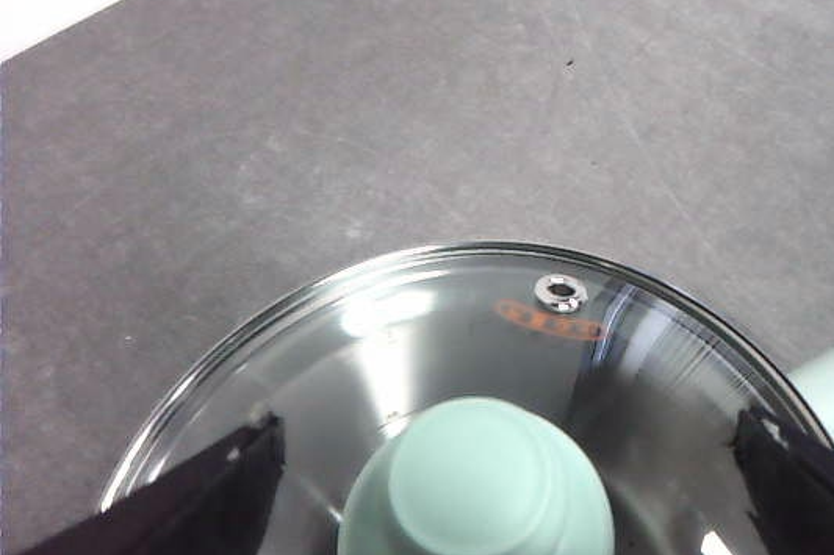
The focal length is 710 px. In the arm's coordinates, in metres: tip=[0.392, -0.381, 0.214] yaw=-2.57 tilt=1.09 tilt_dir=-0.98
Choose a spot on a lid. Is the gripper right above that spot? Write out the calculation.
Lid: at (575, 338)
Going straight down, the gripper lands at: (518, 432)
Error right in the image ≈ 0.013 m
Error up in the image ≈ 0.042 m
Image right, in the arm's axes = (cos(yaw), sin(yaw)) = (cos(-2.57), sin(-2.57)) = (-0.841, -0.541)
Image up, in the arm's axes = (-sin(yaw), cos(yaw)) = (0.541, -0.841)
Move = error right × image right + error up × image up = 0.013 × (-0.841, -0.541) + 0.042 × (0.541, -0.841) = (0.012, -0.042) m
New position = tip + move = (0.392, -0.381) + (0.012, -0.042) = (0.404, -0.423) m
Distance to move = √(0.012² + (-0.042)²) = 0.044 m
Lined up (within 0.02 m)? 0.044 ≥ 0.02, so no
